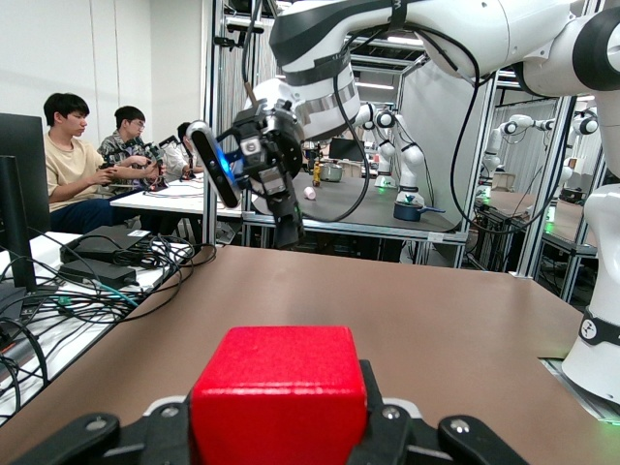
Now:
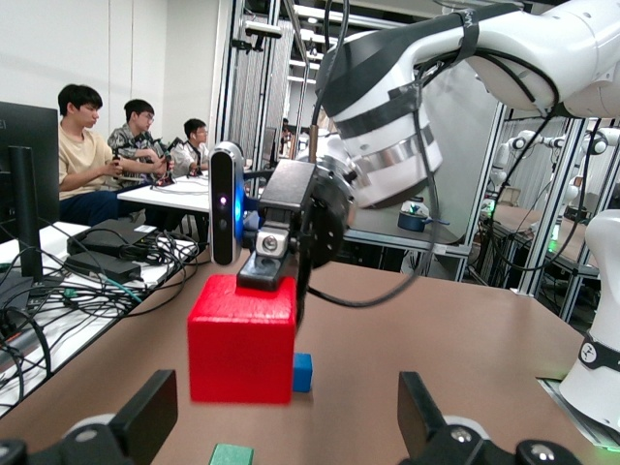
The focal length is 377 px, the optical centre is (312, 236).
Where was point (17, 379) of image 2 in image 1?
[13, 389]
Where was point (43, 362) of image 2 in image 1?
[39, 371]
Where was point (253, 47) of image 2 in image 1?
[236, 44]
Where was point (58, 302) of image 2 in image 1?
[53, 311]
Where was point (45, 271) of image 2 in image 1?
[38, 281]
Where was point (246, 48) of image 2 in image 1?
[229, 45]
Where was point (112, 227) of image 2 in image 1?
[105, 233]
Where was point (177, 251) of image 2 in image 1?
[172, 254]
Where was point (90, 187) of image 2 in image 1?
[82, 196]
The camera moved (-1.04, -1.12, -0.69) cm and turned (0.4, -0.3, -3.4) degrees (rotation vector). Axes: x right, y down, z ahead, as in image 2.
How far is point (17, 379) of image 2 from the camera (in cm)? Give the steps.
Same point in image 1: (13, 389)
Lens distortion: small
With the camera's turn undone = (13, 389) rotated by (-0.4, 0.3, 3.4) degrees = (7, 373)
Disparity in x = 7 - 17 = -10 px
Pixels from centre = 7 - 312 = -305 px
Depth = (focal length * move right - pixels from centre * move ahead) / disparity = (377 * (-1.04) - (-305) * (-0.69)) / (-10) = (-392.08 - 210.45) / (-10) = -602.53 / (-10) = 60.3 cm
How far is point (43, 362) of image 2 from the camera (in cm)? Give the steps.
Same point in image 1: (39, 371)
Lens distortion: small
With the camera's turn undone = (39, 371) rotated by (-0.4, 0.3, 3.4) degrees = (34, 357)
Disparity in x = 34 - 43 = -9 px, too small to triangulate
Depth by eye ~ 63.9 cm
